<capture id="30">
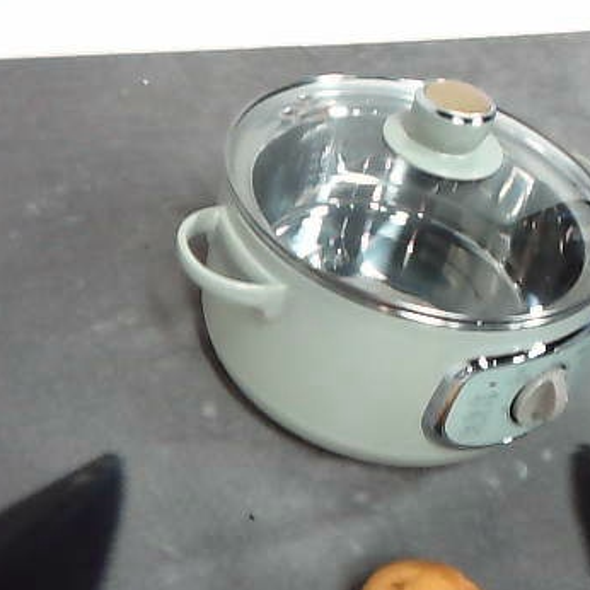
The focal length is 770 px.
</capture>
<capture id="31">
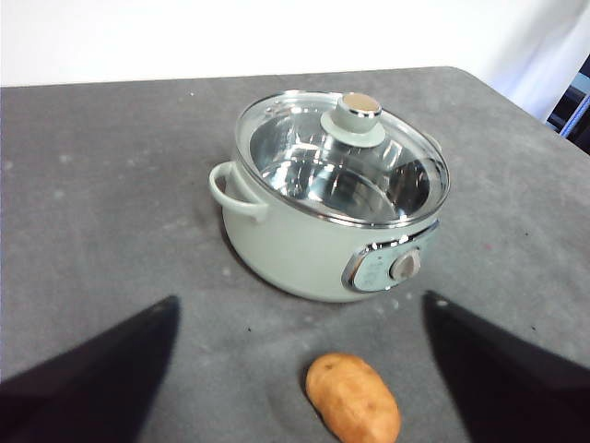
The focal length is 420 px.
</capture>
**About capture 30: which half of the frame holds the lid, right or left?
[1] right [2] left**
[1]

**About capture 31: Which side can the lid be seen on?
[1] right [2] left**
[1]

